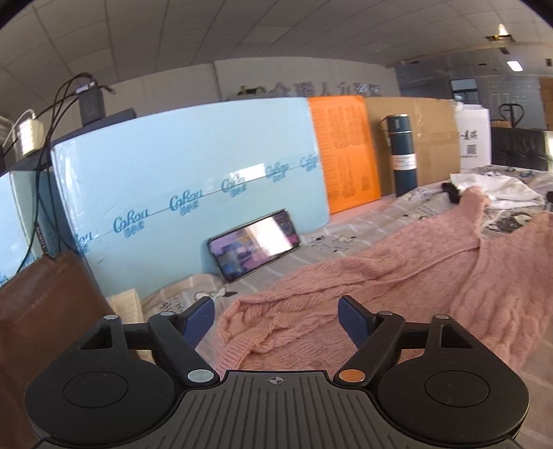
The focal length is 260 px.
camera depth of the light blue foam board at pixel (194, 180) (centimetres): 36.1
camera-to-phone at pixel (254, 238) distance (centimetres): 42.3
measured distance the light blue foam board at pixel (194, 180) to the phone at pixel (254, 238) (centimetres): 13.6
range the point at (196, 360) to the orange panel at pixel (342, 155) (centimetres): 60.4
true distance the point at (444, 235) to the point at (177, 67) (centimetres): 436.4
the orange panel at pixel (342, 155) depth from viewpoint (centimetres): 59.3
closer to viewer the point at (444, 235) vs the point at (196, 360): point at (196, 360)
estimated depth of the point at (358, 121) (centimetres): 58.4
